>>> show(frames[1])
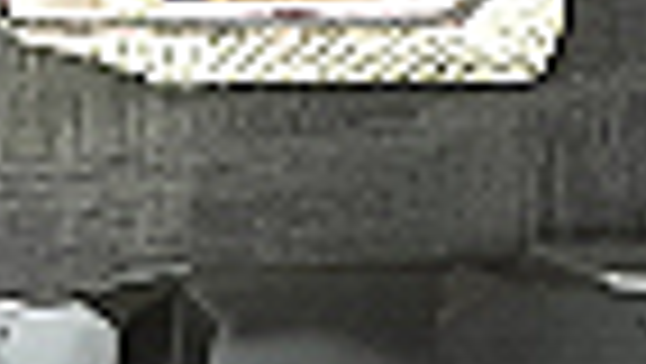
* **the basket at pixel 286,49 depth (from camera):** 58.4 cm
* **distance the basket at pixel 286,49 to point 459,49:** 12.6 cm
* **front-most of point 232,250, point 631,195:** point 631,195
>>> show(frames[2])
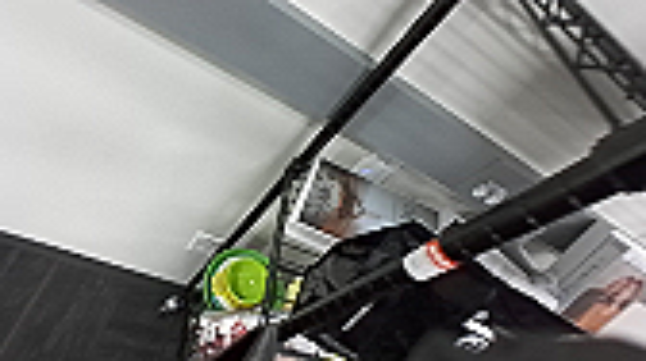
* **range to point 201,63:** 56.3 cm
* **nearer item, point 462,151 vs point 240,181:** point 462,151
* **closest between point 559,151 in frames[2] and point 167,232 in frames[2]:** point 559,151 in frames[2]
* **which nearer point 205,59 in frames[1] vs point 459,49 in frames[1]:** point 459,49 in frames[1]
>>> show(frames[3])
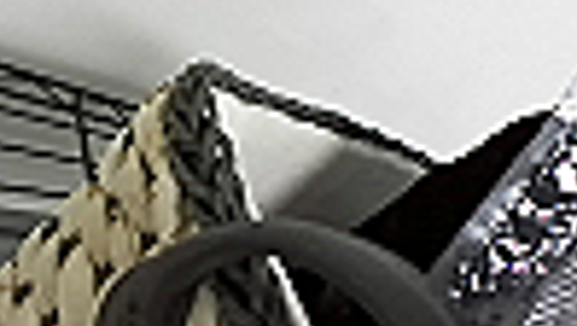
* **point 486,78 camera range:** 68.2 cm
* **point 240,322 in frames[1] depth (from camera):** 46.2 cm
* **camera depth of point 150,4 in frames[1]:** 56.8 cm
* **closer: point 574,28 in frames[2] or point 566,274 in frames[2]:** point 574,28 in frames[2]
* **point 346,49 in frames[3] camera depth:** 54.7 cm
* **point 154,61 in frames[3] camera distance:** 46.2 cm
